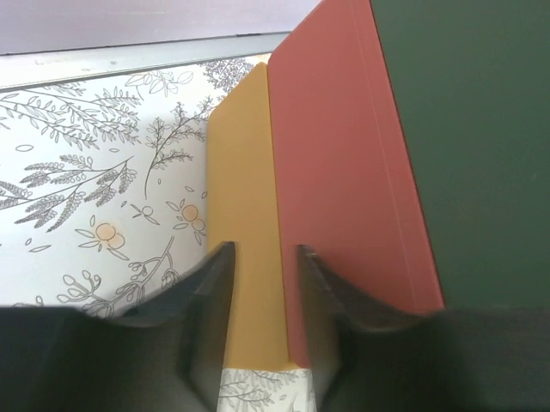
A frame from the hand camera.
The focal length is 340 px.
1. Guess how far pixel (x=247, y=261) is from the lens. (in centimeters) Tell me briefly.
Along the camera's viewing axis, pixel (x=247, y=261) is 18.8 cm out.
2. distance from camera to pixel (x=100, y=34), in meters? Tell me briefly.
The camera sees pixel (x=100, y=34) at a depth of 0.238 m.
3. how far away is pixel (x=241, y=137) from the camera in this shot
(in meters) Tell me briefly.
Pixel (x=241, y=137) has a depth from the camera of 0.211 m.
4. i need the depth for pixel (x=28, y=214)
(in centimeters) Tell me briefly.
Looking through the camera, pixel (x=28, y=214) is about 17.2 cm away.
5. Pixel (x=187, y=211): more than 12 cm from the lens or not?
Yes.
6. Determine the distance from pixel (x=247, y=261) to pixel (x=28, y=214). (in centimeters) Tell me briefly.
The vector from pixel (x=247, y=261) to pixel (x=28, y=214) has a length of 11.6 cm.
